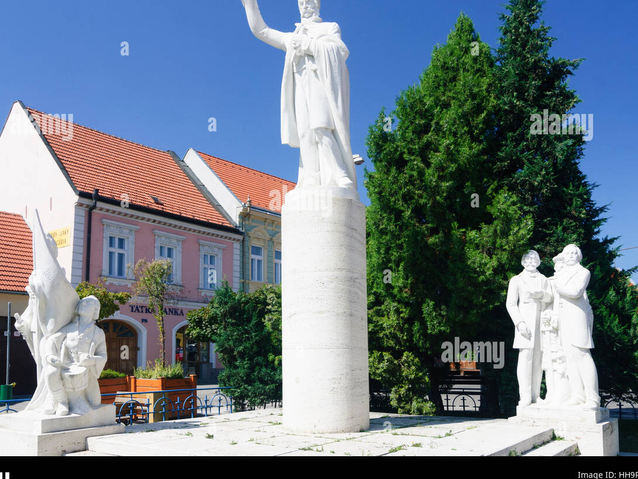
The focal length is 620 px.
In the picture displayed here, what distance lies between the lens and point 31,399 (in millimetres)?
6994

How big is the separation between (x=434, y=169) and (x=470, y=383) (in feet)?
13.8

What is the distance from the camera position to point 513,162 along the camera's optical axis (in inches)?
490

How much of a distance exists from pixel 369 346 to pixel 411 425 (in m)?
3.35

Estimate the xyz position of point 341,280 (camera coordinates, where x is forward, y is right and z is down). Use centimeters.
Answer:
(757, 28, 50)

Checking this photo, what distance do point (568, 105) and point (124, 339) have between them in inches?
657

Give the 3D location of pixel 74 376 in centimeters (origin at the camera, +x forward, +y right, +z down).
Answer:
(679, -270, 151)

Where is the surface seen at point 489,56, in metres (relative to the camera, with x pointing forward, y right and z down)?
(12.79, 3.51, -3.77)

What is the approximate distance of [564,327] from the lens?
8.37 metres

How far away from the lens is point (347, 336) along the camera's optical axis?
24.6 feet

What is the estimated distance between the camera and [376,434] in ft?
24.1

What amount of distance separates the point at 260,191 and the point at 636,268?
20.8 metres

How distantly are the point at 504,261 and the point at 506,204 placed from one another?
1064 mm

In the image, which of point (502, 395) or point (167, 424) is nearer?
point (167, 424)

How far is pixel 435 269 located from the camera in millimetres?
11550

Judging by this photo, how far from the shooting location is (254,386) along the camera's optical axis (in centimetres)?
1302

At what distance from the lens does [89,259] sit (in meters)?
21.0

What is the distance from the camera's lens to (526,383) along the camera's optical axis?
8.67 meters
